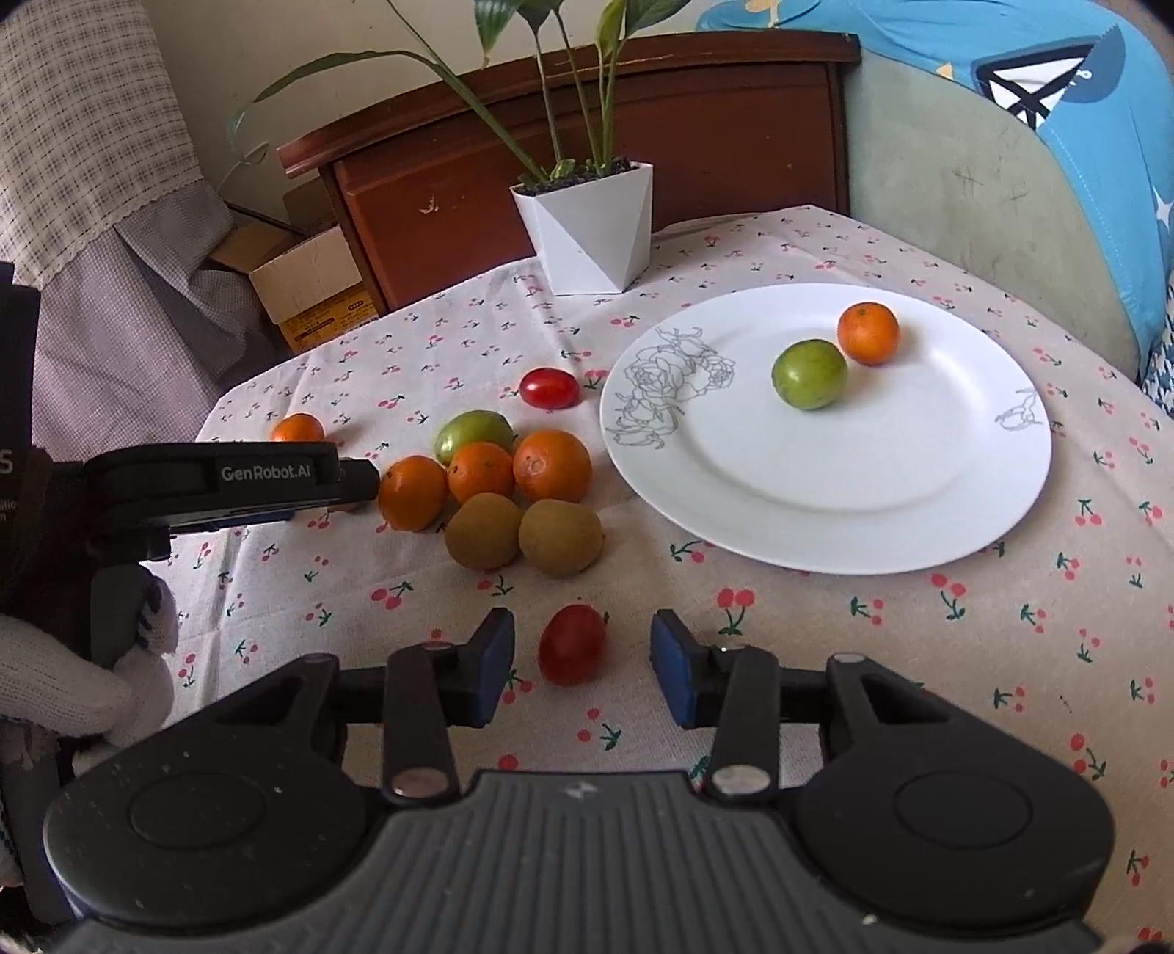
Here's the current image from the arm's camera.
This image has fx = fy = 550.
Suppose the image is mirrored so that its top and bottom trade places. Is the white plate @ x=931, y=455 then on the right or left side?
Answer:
right
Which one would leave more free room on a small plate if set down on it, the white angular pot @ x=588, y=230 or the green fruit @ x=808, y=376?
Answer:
the green fruit
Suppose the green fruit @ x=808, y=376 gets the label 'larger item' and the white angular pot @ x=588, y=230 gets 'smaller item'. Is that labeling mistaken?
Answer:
yes
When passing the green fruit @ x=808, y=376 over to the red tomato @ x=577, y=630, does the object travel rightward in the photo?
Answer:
no
